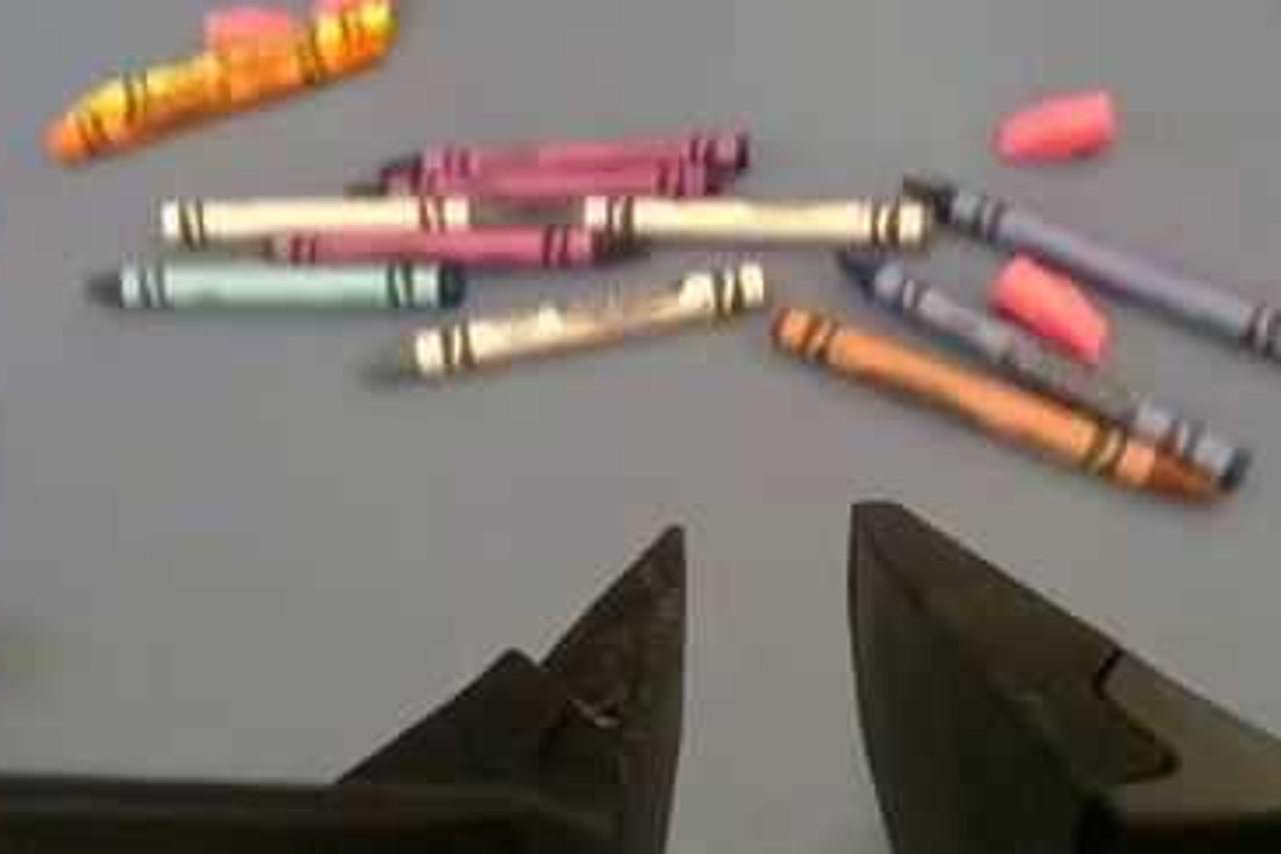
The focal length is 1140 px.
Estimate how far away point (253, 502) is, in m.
0.24
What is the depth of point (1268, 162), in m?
0.26
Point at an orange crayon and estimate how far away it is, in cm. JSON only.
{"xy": [1009, 414], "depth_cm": 22.3}
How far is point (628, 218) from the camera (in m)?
0.26
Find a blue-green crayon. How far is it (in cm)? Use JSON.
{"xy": [159, 285], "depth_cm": 26.7}
